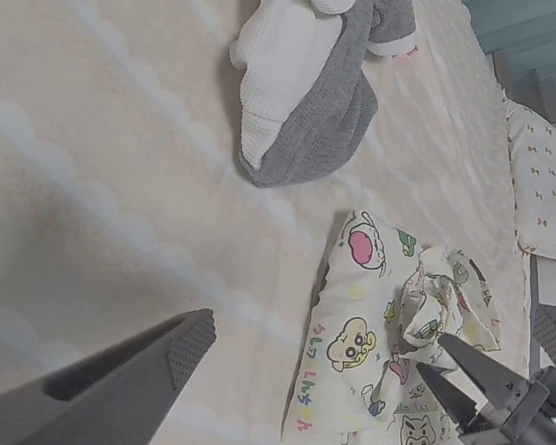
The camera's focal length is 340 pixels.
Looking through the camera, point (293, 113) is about twenty-four centimetres away.
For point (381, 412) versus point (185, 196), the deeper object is point (381, 412).
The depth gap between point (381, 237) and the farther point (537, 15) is seventy-four centimetres.
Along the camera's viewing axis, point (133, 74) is twenty centimetres out.
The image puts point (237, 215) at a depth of twenty-five centimetres.
